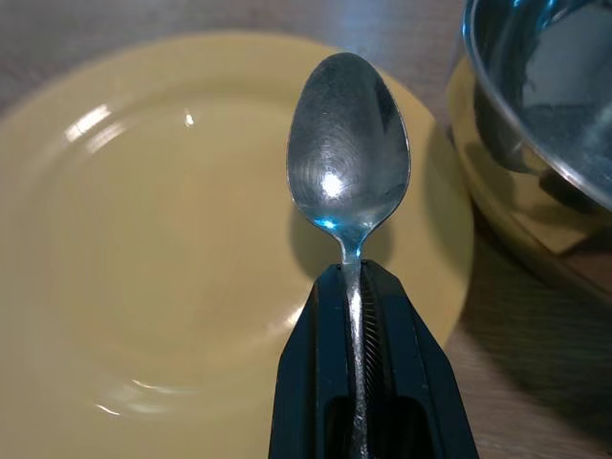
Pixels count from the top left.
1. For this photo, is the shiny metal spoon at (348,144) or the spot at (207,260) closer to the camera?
shiny metal spoon at (348,144)
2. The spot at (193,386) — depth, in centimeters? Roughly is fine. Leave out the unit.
12
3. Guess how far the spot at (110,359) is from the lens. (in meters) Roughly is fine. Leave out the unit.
0.13
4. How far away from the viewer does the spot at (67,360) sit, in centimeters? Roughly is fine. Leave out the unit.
13
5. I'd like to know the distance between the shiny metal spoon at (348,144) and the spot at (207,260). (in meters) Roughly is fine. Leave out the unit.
0.07
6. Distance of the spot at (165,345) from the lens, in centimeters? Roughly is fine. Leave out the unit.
13
